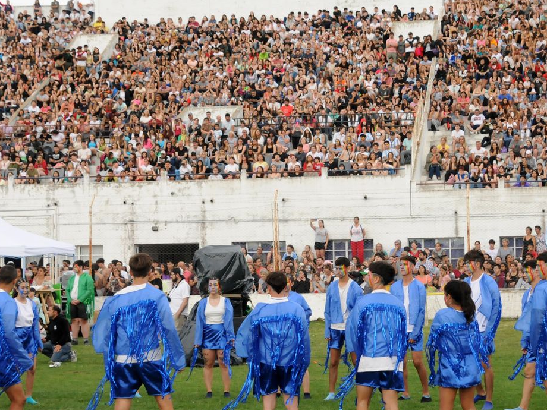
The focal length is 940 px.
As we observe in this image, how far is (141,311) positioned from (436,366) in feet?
8.77

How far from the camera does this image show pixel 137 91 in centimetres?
3232

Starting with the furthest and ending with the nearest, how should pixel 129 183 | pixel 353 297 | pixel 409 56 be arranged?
1. pixel 409 56
2. pixel 129 183
3. pixel 353 297

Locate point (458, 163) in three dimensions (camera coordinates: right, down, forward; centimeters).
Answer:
(508, -115, 2598)

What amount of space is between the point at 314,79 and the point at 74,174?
30.8 feet

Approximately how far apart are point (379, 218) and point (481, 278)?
1510cm

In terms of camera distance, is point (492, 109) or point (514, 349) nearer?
point (514, 349)

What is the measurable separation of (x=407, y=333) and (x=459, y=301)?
4.28 feet

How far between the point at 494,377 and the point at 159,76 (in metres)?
22.8

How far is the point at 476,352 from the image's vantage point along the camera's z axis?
814cm

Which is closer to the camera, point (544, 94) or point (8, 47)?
point (544, 94)

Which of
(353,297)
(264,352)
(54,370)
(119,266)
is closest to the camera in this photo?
(264,352)

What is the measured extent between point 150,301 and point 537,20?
2895 centimetres

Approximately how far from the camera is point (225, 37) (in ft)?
120

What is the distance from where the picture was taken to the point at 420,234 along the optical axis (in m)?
25.5

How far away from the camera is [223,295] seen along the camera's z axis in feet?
49.9

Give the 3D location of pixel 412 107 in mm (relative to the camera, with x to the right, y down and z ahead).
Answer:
(4299, -3011, 29237)

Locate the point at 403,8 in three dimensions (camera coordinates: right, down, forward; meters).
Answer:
(5.61, -8.49, 40.78)

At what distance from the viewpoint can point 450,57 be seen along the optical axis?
32534 millimetres

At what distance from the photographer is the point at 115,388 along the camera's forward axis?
25.8ft

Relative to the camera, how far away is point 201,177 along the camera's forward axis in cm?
2679

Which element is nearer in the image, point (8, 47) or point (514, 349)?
point (514, 349)

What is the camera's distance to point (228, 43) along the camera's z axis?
35.9 metres
